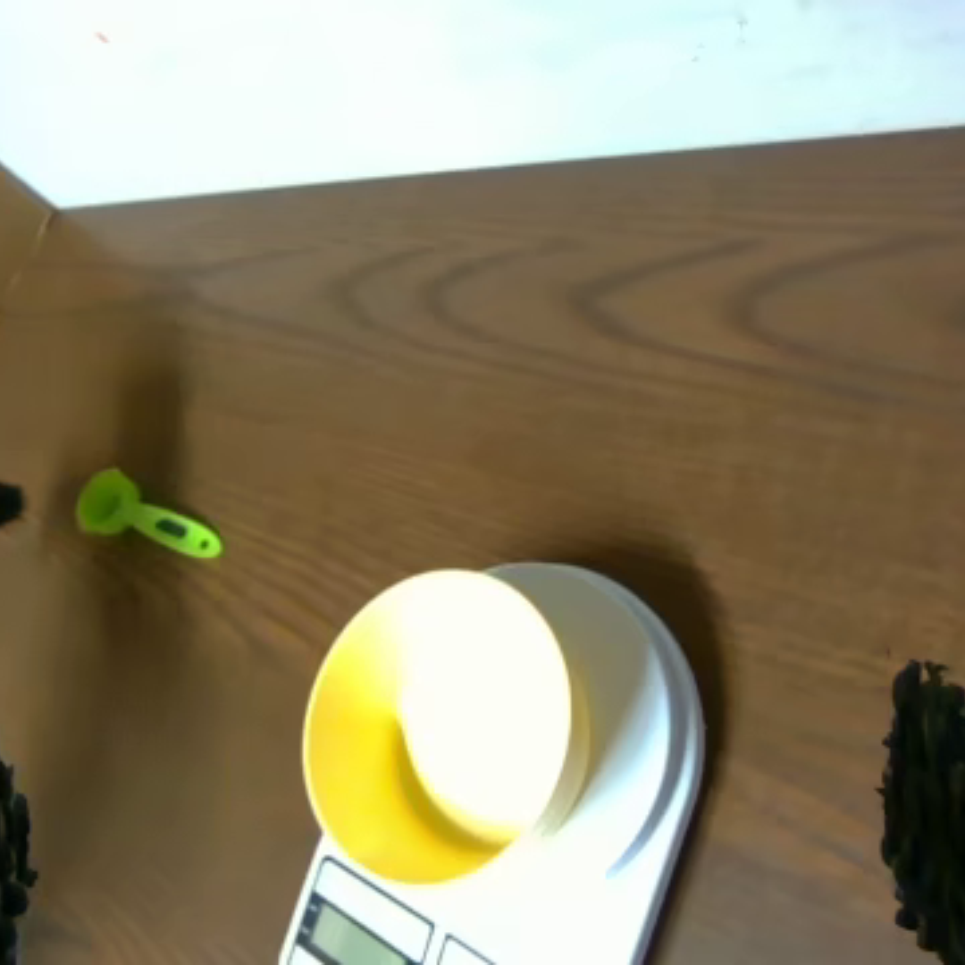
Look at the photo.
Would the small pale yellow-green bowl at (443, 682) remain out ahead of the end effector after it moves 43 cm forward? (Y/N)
N
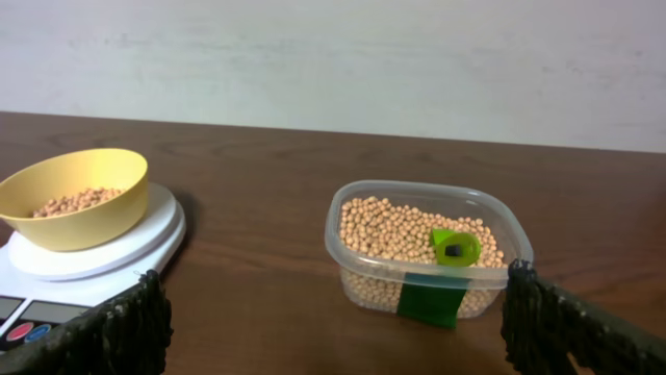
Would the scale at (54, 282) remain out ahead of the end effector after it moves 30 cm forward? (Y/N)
N
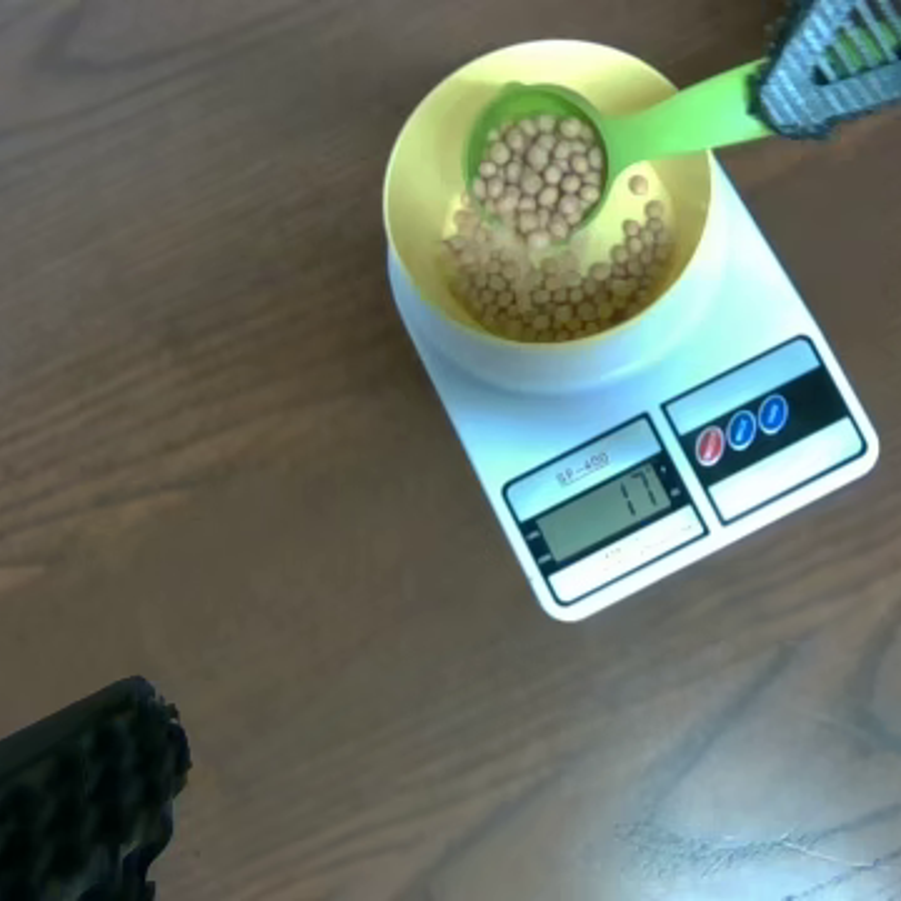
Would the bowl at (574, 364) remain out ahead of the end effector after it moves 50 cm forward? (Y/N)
N
